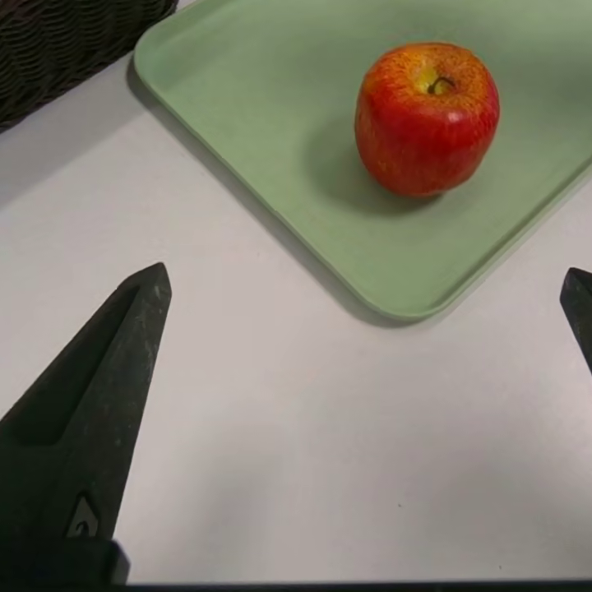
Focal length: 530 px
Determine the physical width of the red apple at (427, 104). ~7.5 centimetres
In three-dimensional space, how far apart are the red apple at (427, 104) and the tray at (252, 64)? ~15.2 centimetres
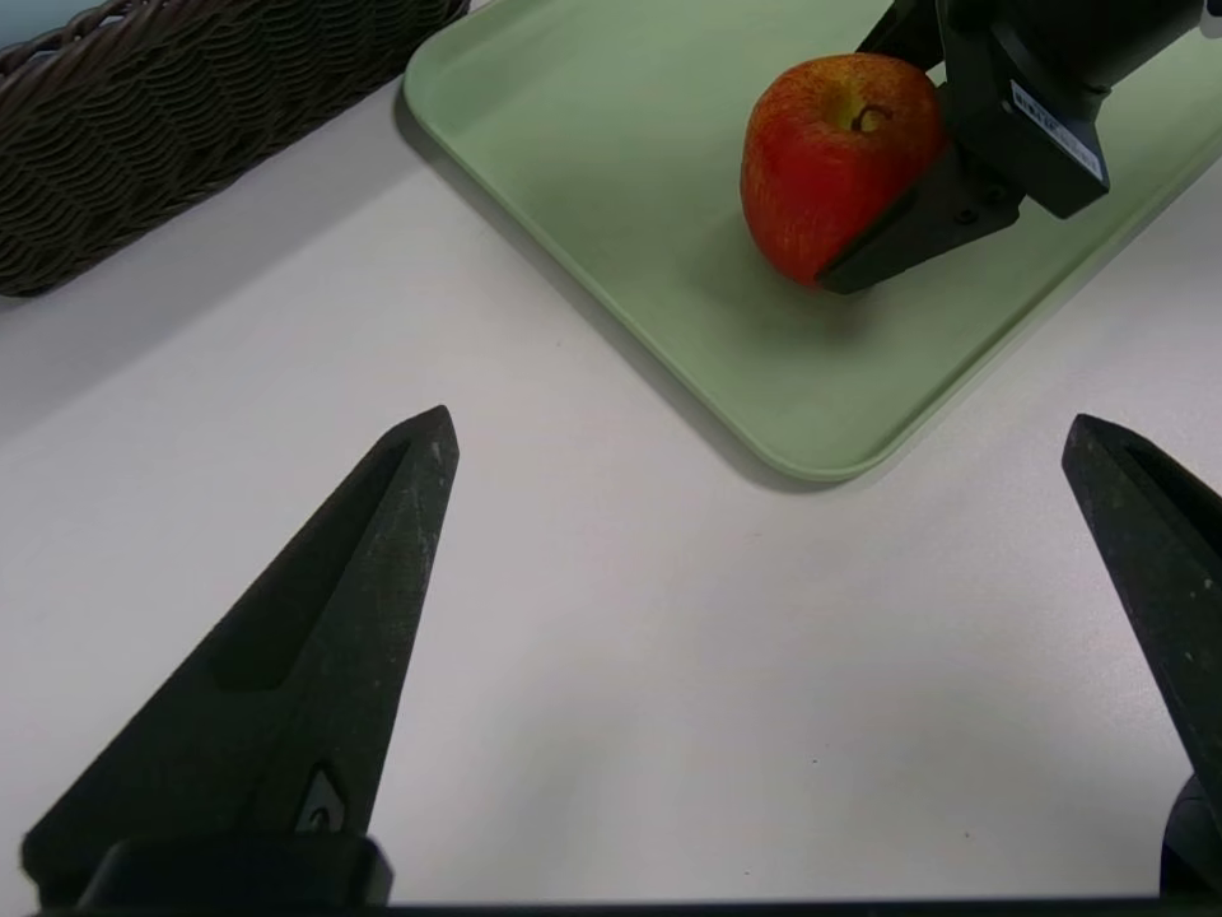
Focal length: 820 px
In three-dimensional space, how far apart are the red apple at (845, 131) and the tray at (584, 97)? ~14.4 centimetres
